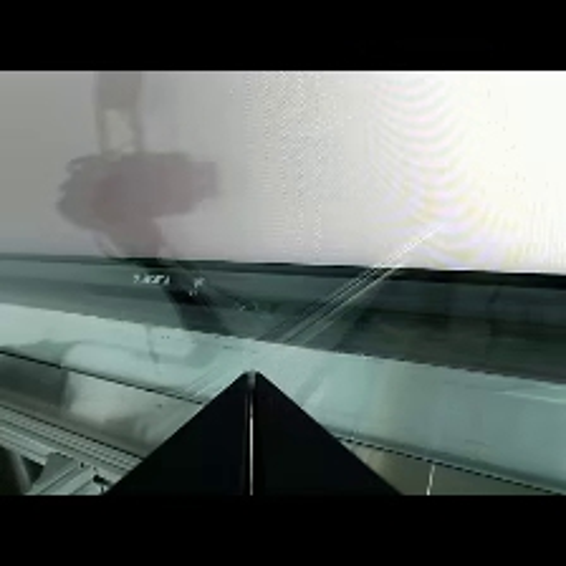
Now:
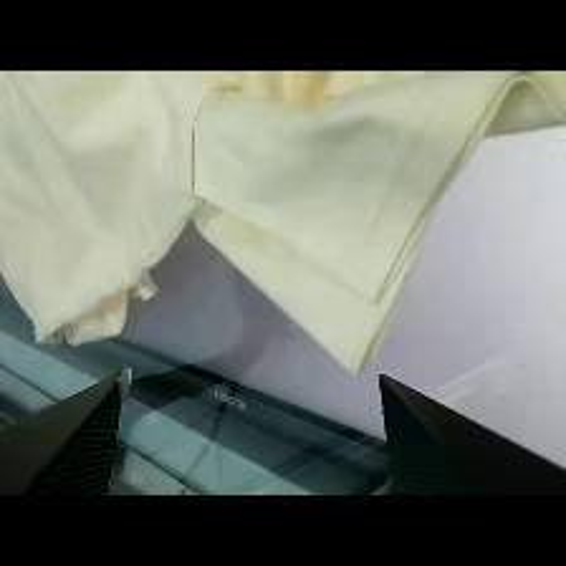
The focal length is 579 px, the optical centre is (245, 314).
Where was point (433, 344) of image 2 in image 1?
[366, 133]
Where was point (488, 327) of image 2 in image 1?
[425, 87]
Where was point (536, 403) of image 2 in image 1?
[491, 161]
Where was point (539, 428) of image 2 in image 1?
[498, 191]
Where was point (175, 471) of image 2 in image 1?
[118, 377]
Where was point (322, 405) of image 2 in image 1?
[258, 252]
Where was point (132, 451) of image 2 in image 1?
[69, 371]
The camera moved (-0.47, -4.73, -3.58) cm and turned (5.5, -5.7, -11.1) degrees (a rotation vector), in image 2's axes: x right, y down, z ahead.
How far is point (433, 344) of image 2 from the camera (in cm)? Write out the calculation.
In image 1: (366, 133)
Lens distortion: small
With the camera's turn undone = (366, 133) rotated by (-5.5, 5.7, 11.1) degrees = (452, 220)
Shift in y = 220 - 344 = -124 px
Pixels from centre = 220 - 314 = -94 px
Depth = (focal length * move down - pixels from centre * move ahead) / shift = (579 * (-4.73) - (-94) * (-3.58)) / (-124) = (-2738.67 - 336.52) / (-124) = -3075.19 / (-124) = 24.8 cm
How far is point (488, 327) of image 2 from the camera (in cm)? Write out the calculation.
In image 1: (425, 87)
Lens distortion: small
With the camera's turn undone = (425, 87) rotated by (-5.5, 5.7, 11.1) degrees = (520, 185)
Shift in y = 185 - 327 = -142 px
Pixels from centre = 185 - 314 = -129 px
Depth = (focal length * move down - pixels from centre * move ahead) / shift = (579 * (-4.73) - (-129) * (-3.58)) / (-142) = (-2738.67 - 461.82) / (-142) = -3200.49 / (-142) = 22.5 cm
